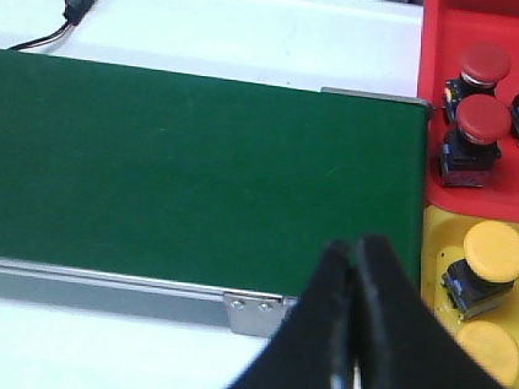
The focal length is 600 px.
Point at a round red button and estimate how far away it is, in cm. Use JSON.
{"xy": [481, 115], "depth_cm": 40.7}
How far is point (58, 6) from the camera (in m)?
0.55
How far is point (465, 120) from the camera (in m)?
0.41
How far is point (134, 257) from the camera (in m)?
0.35
